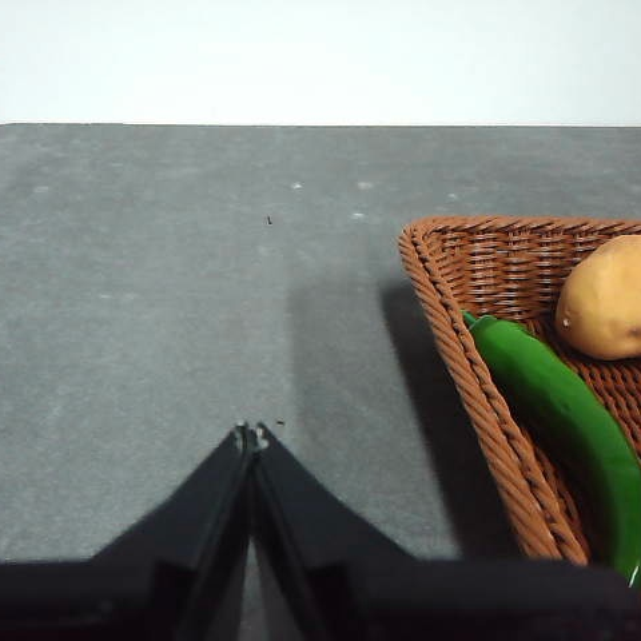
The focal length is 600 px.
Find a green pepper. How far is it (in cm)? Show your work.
Location: (568, 433)
Opposite edges: (548, 453), (613, 418)
Size in the image = sqrt((613 - 548)^2 + (453 - 418)^2) = 74 px
Real size ≈ 3.2 cm
Depth = focal length * real size / size in the image = 600 * 3.2 / 74 = 25.9 cm
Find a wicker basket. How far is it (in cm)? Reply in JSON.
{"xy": [441, 286], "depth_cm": 29.6}
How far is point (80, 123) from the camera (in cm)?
73.8
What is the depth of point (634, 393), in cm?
30.7
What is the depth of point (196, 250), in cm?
46.3
